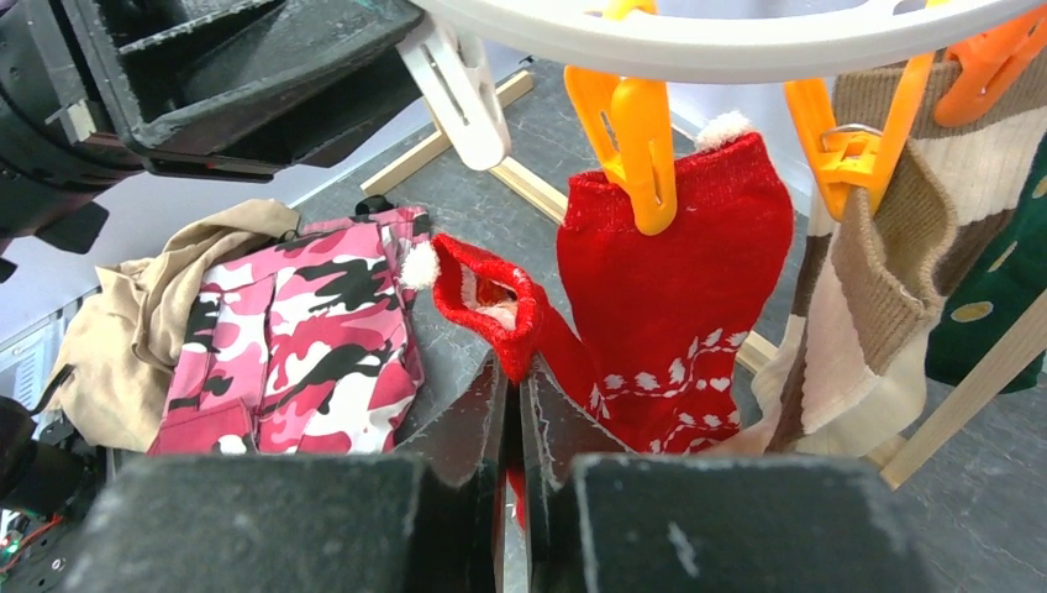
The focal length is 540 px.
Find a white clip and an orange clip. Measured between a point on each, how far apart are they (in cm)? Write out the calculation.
White clip: at (445, 56), depth ≈ 14.4 cm
Orange clip: at (620, 104), depth ≈ 12.2 cm
Gap in the image plane ≈ 4.8 cm
Depth gap = 14.4 - 12.2 = 2.2 cm
Distance = √(gap in the image plane² + depth gap²) = √(4.8² + 2.2²) = 5.3 cm
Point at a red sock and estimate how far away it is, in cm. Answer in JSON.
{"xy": [671, 289], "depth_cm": 16.7}
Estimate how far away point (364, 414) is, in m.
0.463
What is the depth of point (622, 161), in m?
0.134
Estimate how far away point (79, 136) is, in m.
0.139
